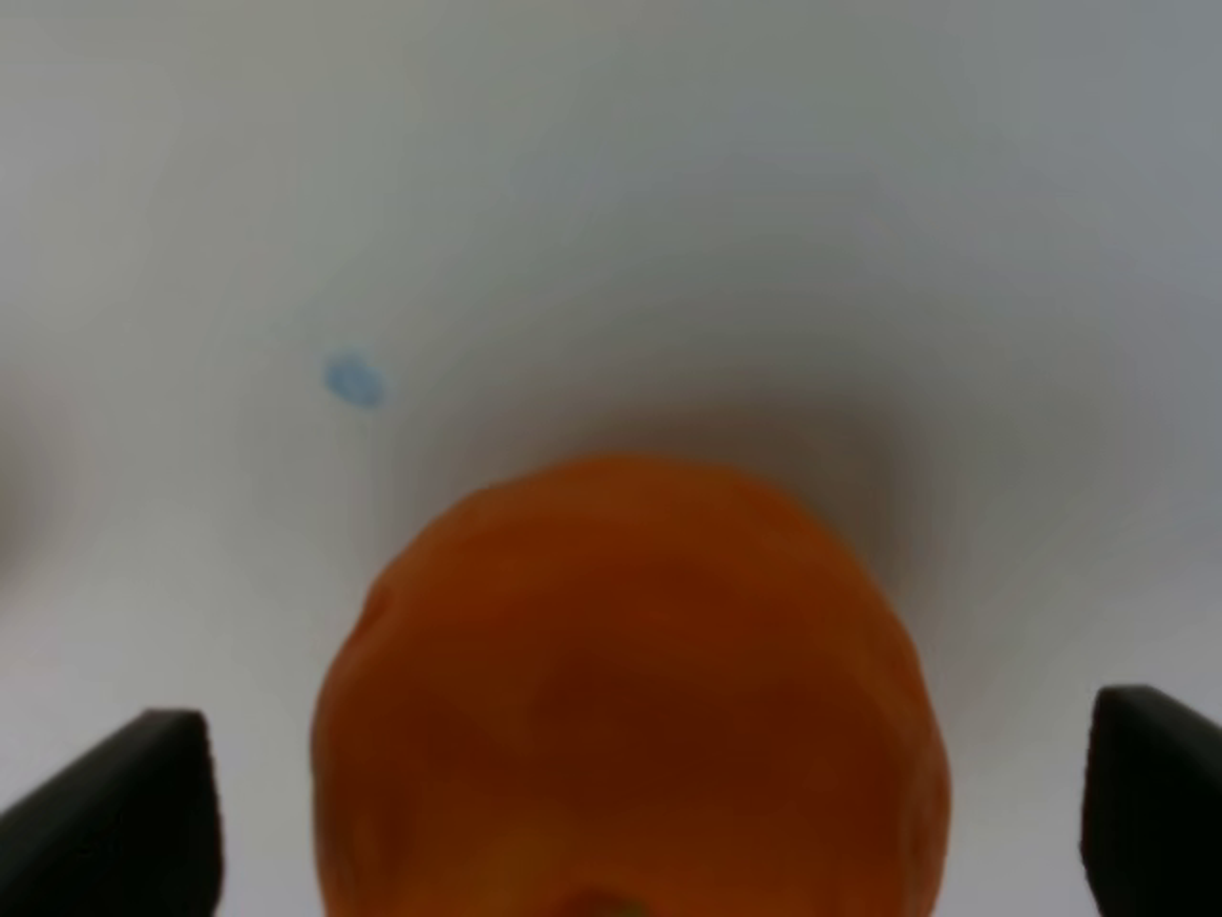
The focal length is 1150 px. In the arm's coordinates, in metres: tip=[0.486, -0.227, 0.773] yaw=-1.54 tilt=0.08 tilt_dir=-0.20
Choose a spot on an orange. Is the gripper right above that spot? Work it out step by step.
Orange: pixel (625, 692)
Going straight down, the gripper lands at: (654, 762)
Gap right in the image ≈ -0.004 m
Gap up in the image ≈ 0.013 m
Image right, in the arm's axes = (cos(yaw), sin(yaw)) = (cos(-1.54), sin(-1.54)) = (0.031, -1.000)
Image up, in the arm's axes = (-sin(yaw), cos(yaw)) = (1.000, 0.031)
Move = gap right · image right + gap up · image up = -0.004 · (0.031, -1.000) + 0.013 · (1.000, 0.031) = (0.013, 0.004) m
New position = tip + move = (0.486, -0.227) + (0.013, 0.004) = (0.499, -0.223) m
Distance to move = √(0.013² + 0.004²) = 0.014 m
Lined up (within 0.02 m)? 0.014 < 0.02, so yes
